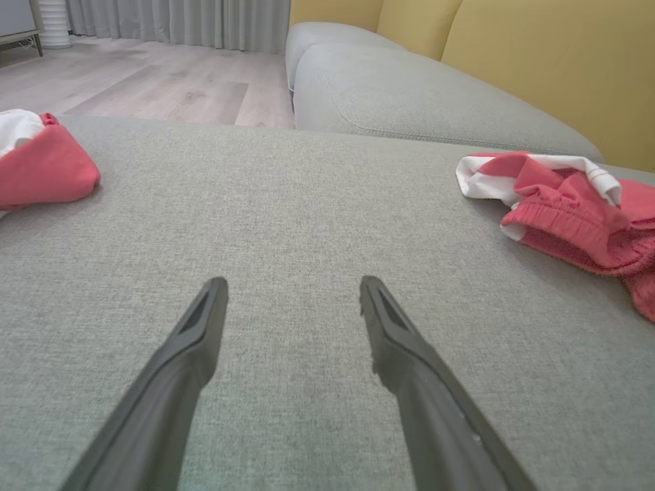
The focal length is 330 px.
[request] From this vantage point, how far off is the point at <73, 450> (mm)? Leave out the unit.
[reply] 104
[request] Measured from the camera, is the point at <634, 185> farther than the point at <181, 251>?
[reply] Yep.
[request] Find the distance between the point at <295, 296> and the camera. [mm] Leave out the unit.
[reply] 172
[request] How far off is the point at <313, 295> from whoever took this picture (mm)? Leave out the unit.
[reply] 174
[request] Which is more close to camera, the point at <172, 93> or the point at <147, 190>?
[reply] point at <147, 190>
[request] how far away is the point at <313, 295> from the point at <181, 251>
[mm] Leave out the unit.
[reply] 80
[request] Compute the norm of the vector from the point at <295, 296> to the point at <634, 185>. [mm] Leave out the unit.
[reply] 252
